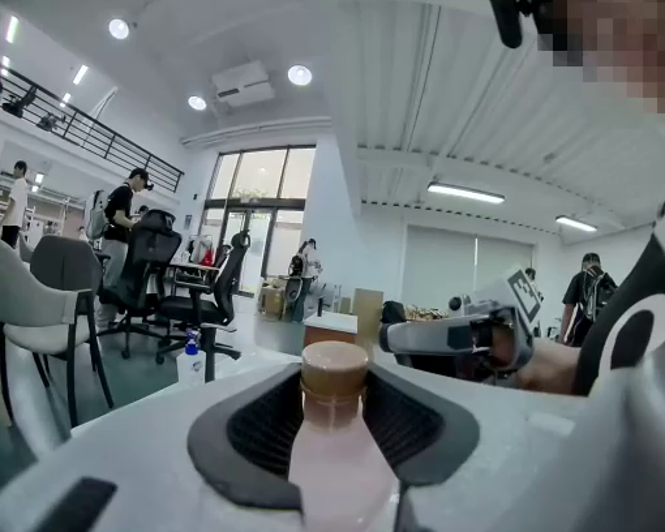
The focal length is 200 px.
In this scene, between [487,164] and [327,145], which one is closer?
[487,164]

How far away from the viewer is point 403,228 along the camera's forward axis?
13.938 ft

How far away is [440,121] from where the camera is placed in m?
1.696

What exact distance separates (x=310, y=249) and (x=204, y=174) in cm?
466.2

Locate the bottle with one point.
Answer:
(335, 454)

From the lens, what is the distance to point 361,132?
2130 millimetres

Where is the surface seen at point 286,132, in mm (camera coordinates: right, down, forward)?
(-1274, -3706, 4762)

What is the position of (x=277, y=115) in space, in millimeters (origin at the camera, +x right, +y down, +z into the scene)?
(-1438, -3941, 4303)

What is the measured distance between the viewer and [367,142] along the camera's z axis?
91.03 inches

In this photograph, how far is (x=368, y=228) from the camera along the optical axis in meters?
4.362

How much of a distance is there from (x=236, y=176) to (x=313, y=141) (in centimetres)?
253.3

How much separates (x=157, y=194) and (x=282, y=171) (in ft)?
12.381

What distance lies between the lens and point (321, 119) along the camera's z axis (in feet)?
13.793

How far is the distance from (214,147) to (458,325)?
758.5 centimetres

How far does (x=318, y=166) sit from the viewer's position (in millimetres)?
4670

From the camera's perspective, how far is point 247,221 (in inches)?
202.47

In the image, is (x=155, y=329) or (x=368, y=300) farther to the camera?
(x=368, y=300)

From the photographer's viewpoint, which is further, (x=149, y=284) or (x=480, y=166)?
(x=480, y=166)
